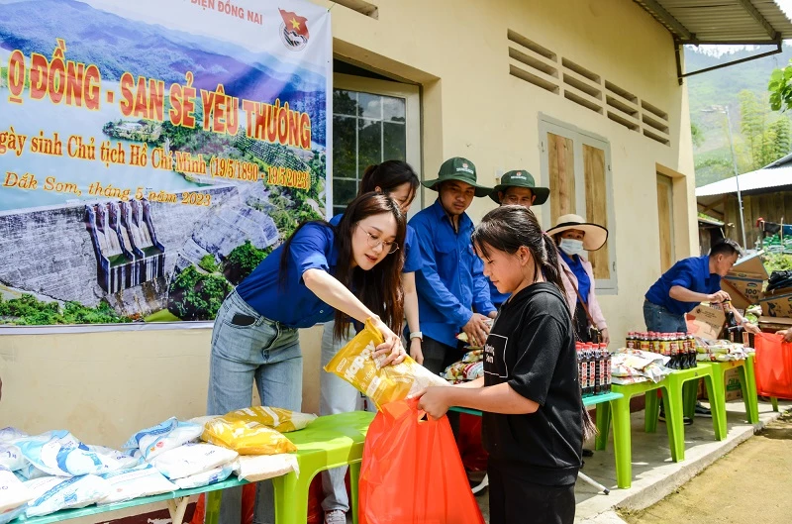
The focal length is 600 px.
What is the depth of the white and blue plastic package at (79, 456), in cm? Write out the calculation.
Opposite edges: (22, 458), (136, 458)
Actual size ≈ 30.7 cm
Size in the image = 136 − 22 = 114 px
Depth = focal length × actual size ÷ size in the image = 600 × 30.7 ÷ 114 = 161.6 cm
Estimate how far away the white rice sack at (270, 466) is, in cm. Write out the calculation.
Opposite edges: (234, 469), (299, 466)
Actual size ≈ 19.1 cm
Size in the image = √((299 − 234)² + (469 − 466)²) = 65 px
Depth = focal length × actual size ÷ size in the image = 600 × 19.1 ÷ 65 = 176.3 cm
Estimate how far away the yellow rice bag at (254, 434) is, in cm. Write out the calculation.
Opposite edges: (202, 431), (296, 446)
Actual size ≈ 29.7 cm
Size in the image = √((296 − 202)² + (446 − 431)²) = 95 px
Depth = focal length × actual size ÷ size in the image = 600 × 29.7 ÷ 95 = 187.6 cm
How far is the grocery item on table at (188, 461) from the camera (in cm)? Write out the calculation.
Opposite edges: (160, 472), (234, 451)
Actual size ≈ 21.6 cm
Size in the image = √((234 − 160)² + (472 − 451)²) = 77 px
Depth = focal length × actual size ÷ size in the image = 600 × 21.6 ÷ 77 = 168.3 cm
